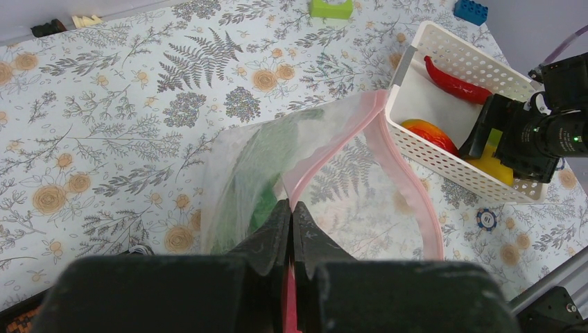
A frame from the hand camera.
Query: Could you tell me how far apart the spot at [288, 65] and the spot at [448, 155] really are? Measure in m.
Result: 0.303
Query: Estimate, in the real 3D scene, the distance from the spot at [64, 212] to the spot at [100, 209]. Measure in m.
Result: 0.045
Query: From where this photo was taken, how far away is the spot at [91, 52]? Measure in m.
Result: 0.459
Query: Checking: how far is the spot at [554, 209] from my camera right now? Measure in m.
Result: 0.567
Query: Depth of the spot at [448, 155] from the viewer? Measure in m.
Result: 0.459
